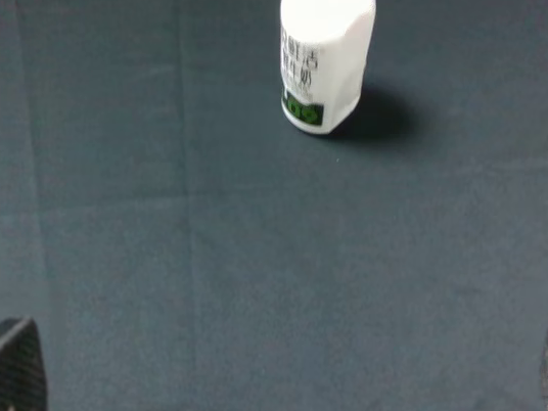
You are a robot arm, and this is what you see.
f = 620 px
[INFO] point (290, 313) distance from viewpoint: 396 mm
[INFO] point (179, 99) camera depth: 459 mm
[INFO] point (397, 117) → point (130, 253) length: 214 mm
